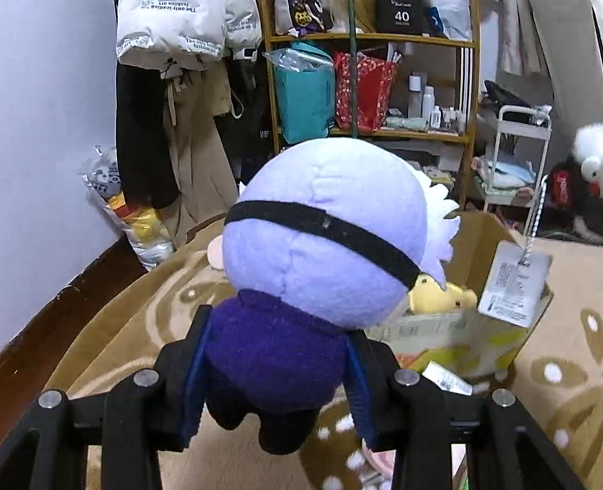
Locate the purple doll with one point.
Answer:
column 312, row 248
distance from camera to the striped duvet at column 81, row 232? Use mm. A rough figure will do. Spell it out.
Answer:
Striped duvet not found
